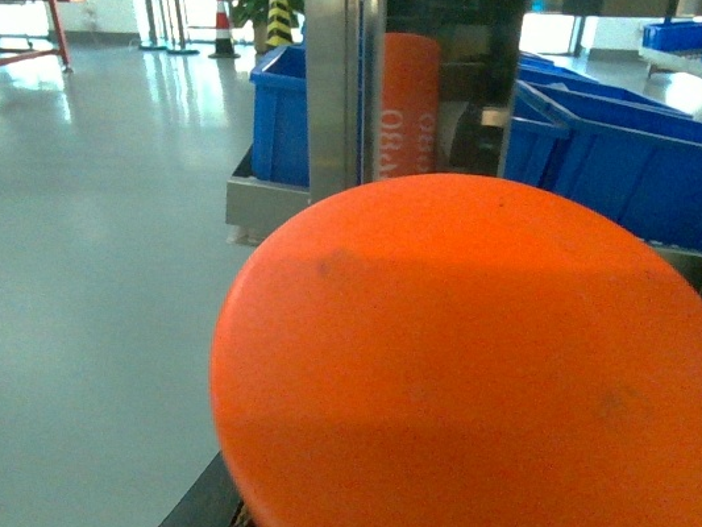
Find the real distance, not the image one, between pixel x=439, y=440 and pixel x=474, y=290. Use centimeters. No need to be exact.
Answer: 2 cm
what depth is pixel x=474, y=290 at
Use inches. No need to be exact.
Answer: 3 in
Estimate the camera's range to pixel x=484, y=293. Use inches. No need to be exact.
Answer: 3 in
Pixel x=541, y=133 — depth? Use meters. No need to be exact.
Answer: 0.81 m
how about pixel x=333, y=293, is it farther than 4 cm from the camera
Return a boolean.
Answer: true
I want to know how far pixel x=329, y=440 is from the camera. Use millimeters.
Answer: 60 mm
